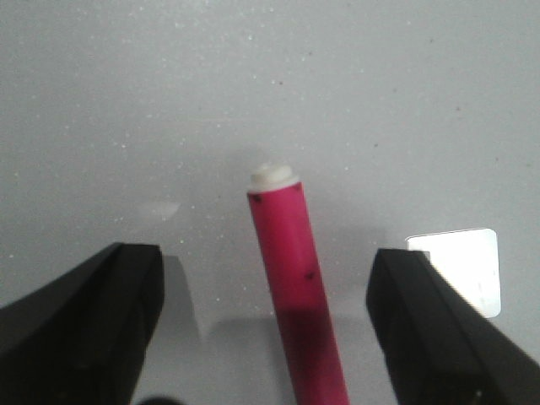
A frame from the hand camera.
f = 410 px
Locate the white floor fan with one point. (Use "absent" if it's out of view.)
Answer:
absent
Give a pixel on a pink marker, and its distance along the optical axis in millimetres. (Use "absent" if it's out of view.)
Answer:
(293,283), 116 mm
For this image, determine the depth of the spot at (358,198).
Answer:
128 mm
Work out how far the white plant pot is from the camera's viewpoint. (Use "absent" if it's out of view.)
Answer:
absent
